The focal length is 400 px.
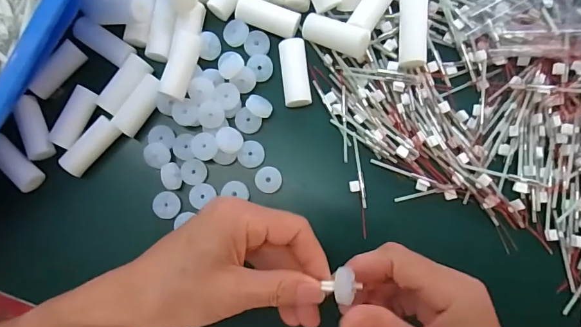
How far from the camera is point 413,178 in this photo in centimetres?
31.2

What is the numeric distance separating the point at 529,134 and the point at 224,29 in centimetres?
25.1

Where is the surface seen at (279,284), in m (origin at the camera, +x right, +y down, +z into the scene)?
(-0.006, 0.070, 0.228)

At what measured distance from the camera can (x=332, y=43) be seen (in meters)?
0.316

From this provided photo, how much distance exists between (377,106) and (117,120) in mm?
205

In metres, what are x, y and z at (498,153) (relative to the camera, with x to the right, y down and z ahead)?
(0.159, -0.008, 0.317)

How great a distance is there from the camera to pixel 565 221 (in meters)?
0.309

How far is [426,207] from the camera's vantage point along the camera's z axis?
0.315 meters

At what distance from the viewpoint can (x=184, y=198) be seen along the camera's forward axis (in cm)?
31.4

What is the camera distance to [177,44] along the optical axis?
29.8 cm

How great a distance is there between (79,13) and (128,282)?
233 millimetres

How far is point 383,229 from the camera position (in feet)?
1.023

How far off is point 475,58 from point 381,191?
0.408 feet

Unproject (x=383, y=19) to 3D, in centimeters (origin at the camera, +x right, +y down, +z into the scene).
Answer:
(7.3, -11.4, 32.6)

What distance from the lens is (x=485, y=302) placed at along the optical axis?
0.226 m

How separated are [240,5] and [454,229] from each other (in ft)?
0.800

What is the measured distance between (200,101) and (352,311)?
0.188 meters

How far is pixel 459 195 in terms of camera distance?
31.3cm
